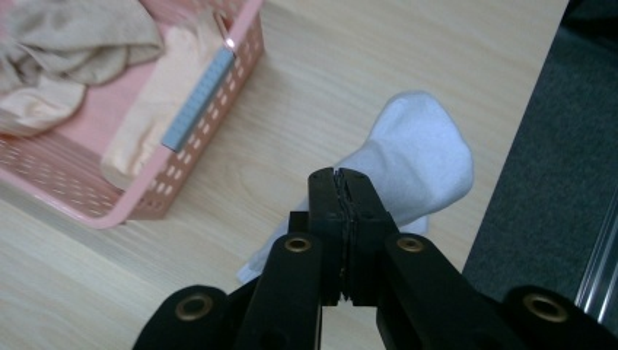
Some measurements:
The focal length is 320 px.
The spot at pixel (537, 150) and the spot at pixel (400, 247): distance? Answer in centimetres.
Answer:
about 111.6 centimetres
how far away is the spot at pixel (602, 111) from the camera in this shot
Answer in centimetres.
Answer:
about 98.2 centimetres
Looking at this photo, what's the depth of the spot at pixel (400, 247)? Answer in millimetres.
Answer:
about 71 millimetres
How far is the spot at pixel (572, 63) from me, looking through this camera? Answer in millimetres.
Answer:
about 1012 millimetres
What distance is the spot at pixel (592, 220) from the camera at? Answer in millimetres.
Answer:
about 918 millimetres
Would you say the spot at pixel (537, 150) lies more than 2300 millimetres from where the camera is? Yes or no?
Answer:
no
